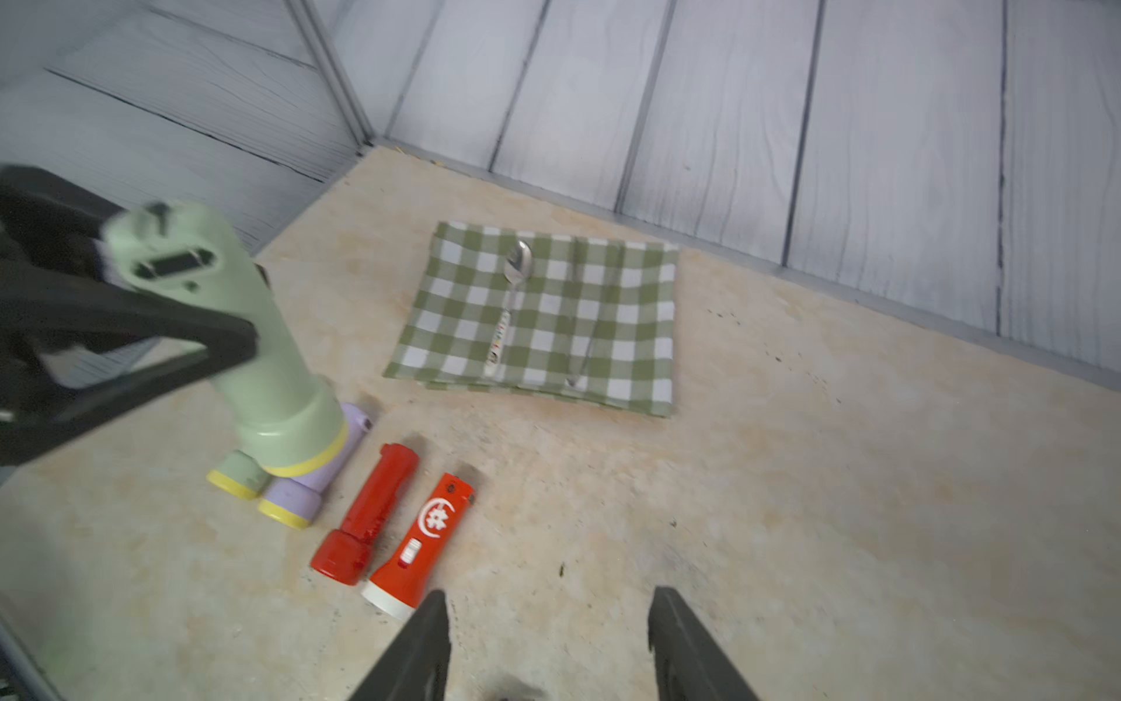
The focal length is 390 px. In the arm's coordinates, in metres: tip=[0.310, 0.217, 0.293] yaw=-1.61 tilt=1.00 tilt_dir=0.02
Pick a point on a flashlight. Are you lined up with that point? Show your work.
Flashlight: at (266, 364)
Where the gripper would land, going straight down: (584, 615)
Offset right in the image ≈ -0.124 m
Offset up in the image ≈ 0.080 m
Image right, in the arm's axes = (cos(yaw), sin(yaw)) = (cos(-1.61), sin(-1.61)) = (-0.039, -0.999)
Image up, in the arm's axes = (-sin(yaw), cos(yaw)) = (0.999, -0.039)
Move = offset right × image right + offset up × image up = -0.124 × (-0.039, -0.999) + 0.080 × (0.999, -0.039) = (0.085, 0.121) m
New position = tip + move = (0.310, 0.217) + (0.085, 0.121) = (0.395, 0.338) m
Length of the move = √(0.085² + 0.121²) = 0.148 m
Lined up (within 0.02 m)? 0.148 ≥ 0.02, so no
